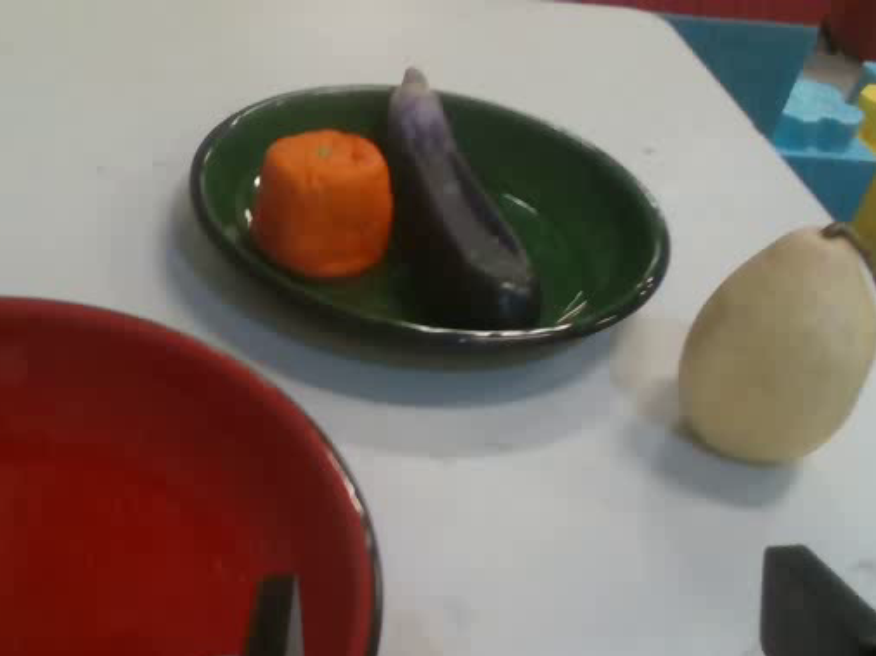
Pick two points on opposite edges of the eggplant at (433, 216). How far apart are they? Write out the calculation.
True span ≈ 4.5 cm
Opposite edges: (396, 235), (483, 191)
Apparent span = √((483 − 396)² + (235 − 191)²) = 97 px
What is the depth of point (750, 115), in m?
1.164
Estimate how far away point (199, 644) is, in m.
0.325
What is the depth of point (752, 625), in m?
0.363
